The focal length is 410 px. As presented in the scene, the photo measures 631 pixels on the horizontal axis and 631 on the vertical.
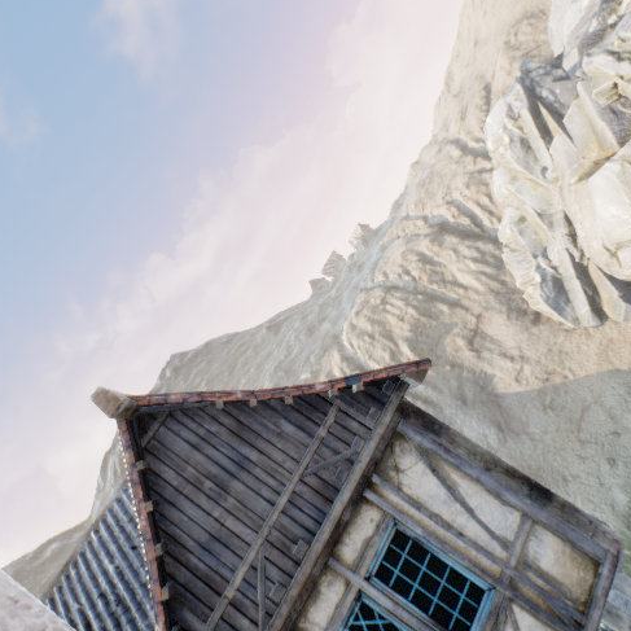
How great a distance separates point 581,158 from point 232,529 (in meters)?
28.1

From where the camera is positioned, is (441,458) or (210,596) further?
(441,458)

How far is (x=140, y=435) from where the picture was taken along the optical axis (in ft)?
17.0

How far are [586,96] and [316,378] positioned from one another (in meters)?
38.2

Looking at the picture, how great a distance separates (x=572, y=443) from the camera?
2258 cm

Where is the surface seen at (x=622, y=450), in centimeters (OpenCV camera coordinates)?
(1345, 582, 2013)

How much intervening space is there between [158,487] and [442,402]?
1169 inches

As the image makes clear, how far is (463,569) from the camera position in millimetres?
5309

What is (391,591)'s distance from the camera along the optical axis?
5.17 m

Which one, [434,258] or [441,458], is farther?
[434,258]

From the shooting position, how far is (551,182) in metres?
27.0

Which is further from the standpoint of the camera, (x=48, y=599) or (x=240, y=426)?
(x=48, y=599)

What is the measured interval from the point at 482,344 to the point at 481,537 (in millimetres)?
28409

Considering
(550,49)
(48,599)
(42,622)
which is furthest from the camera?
(550,49)

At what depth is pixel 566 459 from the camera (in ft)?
73.4

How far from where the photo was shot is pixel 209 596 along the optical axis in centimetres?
483

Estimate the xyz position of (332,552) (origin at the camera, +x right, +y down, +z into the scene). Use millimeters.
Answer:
(169, 2786, 5218)

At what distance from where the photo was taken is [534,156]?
2771 centimetres

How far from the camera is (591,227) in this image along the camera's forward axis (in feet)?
80.4

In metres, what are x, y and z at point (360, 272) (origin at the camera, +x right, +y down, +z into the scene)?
(7.16, -7.29, 68.52)

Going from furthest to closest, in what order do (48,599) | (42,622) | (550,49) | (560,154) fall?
(550,49) > (560,154) > (48,599) > (42,622)

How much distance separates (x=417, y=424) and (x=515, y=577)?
1.92 meters

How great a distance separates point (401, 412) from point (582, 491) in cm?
1982
